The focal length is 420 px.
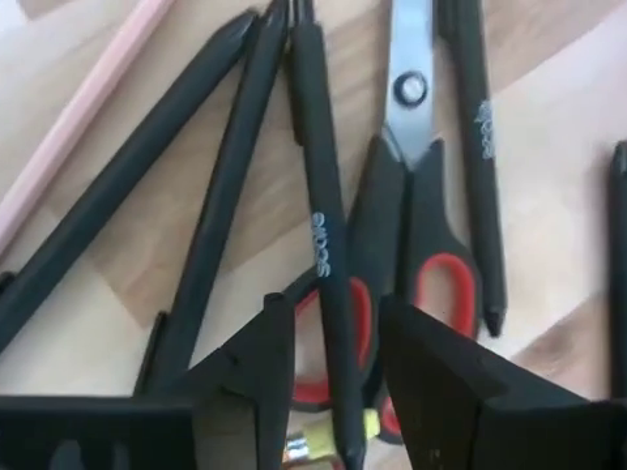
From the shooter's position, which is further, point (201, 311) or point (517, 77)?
point (517, 77)

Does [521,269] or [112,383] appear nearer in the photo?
[112,383]

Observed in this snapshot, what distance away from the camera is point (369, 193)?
13.8cm

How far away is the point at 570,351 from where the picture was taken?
170mm

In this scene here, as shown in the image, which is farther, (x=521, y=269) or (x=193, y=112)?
(x=521, y=269)

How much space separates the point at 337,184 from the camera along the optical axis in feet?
0.428

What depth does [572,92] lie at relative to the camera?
16.0 cm

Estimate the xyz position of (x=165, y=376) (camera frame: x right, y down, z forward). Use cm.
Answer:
(-4.5, 4.3, 12.6)

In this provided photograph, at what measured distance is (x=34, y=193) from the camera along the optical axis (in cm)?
11.6

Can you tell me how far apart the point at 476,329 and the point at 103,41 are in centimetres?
15.1

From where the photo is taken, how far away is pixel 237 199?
127 mm

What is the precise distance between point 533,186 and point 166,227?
5.15 inches

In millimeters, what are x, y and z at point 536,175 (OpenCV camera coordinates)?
(82, -22, 159)

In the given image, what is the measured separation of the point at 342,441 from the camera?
0.136 metres

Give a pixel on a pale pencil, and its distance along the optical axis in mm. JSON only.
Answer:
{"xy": [48, 171], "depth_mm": 116}

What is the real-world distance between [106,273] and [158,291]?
16mm

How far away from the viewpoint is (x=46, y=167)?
0.116m
